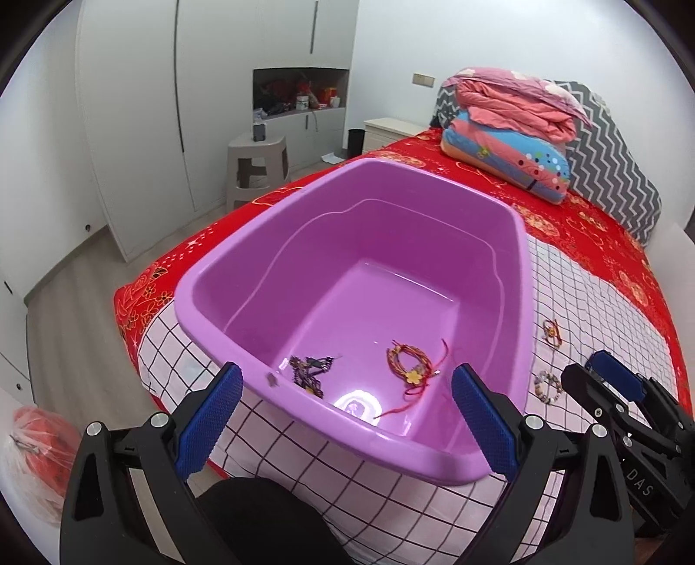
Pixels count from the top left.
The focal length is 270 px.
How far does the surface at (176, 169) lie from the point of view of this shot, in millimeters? 1115
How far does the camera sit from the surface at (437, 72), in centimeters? 140.0
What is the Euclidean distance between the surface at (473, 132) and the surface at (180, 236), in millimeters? 1601
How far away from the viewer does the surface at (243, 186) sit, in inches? 56.7
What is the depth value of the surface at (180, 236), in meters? 1.305
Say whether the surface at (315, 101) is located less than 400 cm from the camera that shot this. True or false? True.
